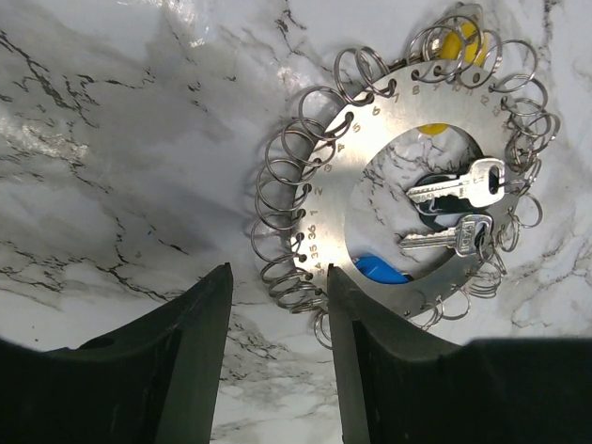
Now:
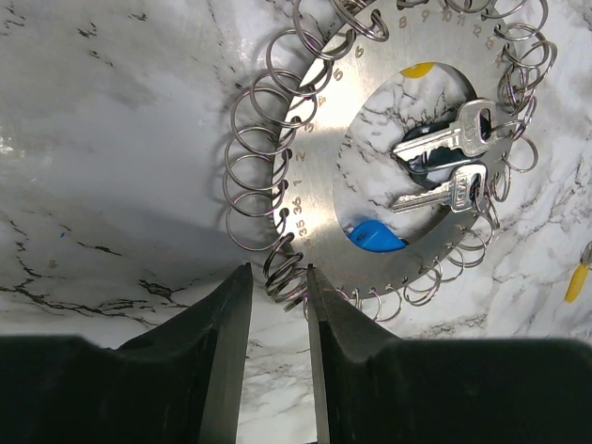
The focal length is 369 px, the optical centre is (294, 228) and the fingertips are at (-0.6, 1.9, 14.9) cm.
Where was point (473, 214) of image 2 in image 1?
[478, 260]
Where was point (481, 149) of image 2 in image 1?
[488, 201]
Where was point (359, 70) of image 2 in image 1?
[375, 125]
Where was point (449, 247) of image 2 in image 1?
[453, 288]
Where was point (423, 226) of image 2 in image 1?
[429, 264]
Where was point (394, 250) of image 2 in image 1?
[397, 284]
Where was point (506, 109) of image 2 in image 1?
[513, 168]
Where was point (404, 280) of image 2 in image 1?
[406, 314]
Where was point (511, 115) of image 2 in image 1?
[518, 174]
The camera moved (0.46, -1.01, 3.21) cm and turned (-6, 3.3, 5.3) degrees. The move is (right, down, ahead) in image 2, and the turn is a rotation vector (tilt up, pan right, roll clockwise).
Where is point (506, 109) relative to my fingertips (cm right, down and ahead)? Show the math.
Match in image 1: (513, 168)
Lens distortion: small
With the camera's turn undone = (513, 168) rotated by (6, -3.3, -5.3) degrees = (482, 111)
Shift in x = 482 - 506 = -24 px
Pixels from centre = 482 - 294 = 188 px
Depth = (focal length · move right - pixels from centre · move ahead) / shift = (369 · 0.46 - 188 · 3.21) / (-24) = (169.74 - 603.48) / (-24) = -433.74 / (-24) = 18.1 cm
Right of the camera = (x - centre x) · depth / focal length = (506 - 294) · 18.1 / 369 = 10.4 cm
Down from the camera = (y - centre y) · depth / focal length = (109 - 228) · 18.1 / 369 = -5.8 cm
From the fingertips = (right, down, depth) - fingertips = (10.4, -5.8, 18.1) - (-0.6, 1.9, 14.9) = (11.0, -7.7, 3.2) cm
Between the fingers? no
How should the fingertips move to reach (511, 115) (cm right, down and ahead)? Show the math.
Match in image 1: (518, 174)
Lens distortion: small
With the camera's turn undone = (518, 174) rotated by (6, -3.3, -5.3) degrees = (487, 117)
Shift in x = 487 - 511 = -24 px
Pixels from centre = 487 - 294 = 193 px
Depth = (focal length · move right - pixels from centre · move ahead) / shift = (369 · 0.46 - 193 · 3.21) / (-24) = (169.74 - 619.53) / (-24) = -449.79 / (-24) = 18.7 cm
Right of the camera = (x - centre x) · depth / focal length = (511 - 294) · 18.7 / 369 = 11.0 cm
Down from the camera = (y - centre y) · depth / focal length = (115 - 228) · 18.7 / 369 = -5.7 cm
From the fingertips = (right, down, depth) - fingertips = (11.0, -5.7, 18.7) - (-0.6, 1.9, 14.9) = (11.6, -7.6, 3.8) cm
Between the fingers? no
